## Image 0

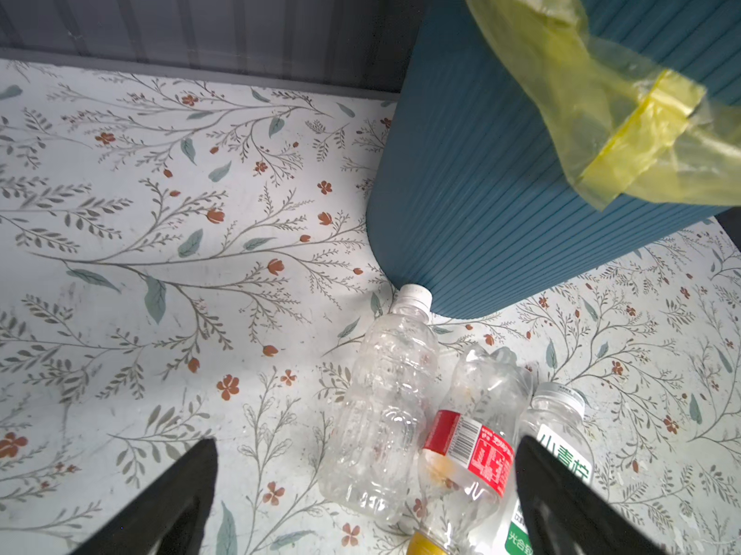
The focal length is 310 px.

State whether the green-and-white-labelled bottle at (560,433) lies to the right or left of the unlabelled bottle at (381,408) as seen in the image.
Right
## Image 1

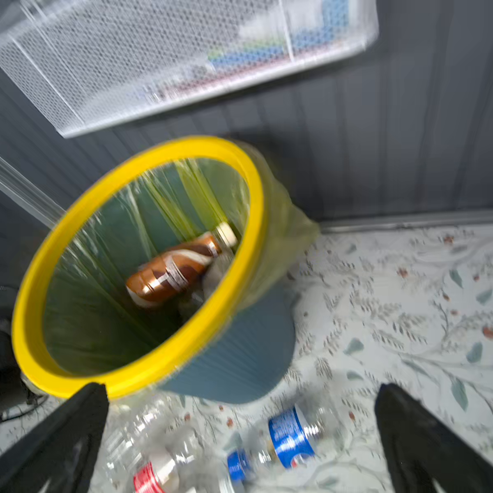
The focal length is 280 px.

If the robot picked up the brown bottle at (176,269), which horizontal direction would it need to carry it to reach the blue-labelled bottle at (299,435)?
Right
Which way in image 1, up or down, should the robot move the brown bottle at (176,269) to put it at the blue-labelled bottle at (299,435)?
Down
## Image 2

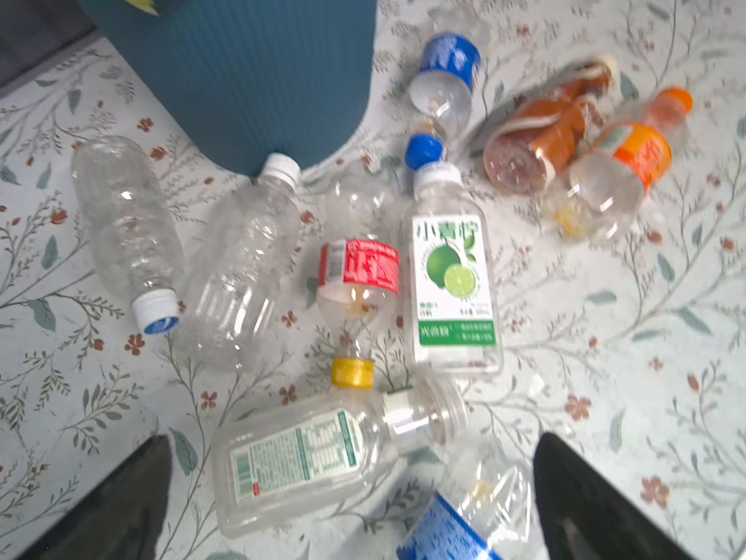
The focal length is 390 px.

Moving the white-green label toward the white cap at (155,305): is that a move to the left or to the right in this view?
Left
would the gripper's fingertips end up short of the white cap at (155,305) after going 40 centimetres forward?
No
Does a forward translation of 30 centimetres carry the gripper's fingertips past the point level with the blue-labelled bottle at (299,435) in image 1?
Yes
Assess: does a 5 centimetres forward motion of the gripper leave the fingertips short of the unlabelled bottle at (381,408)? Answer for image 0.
Yes
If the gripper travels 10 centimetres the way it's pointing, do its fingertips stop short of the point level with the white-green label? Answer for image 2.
Yes
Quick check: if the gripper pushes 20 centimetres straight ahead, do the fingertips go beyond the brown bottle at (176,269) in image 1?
No
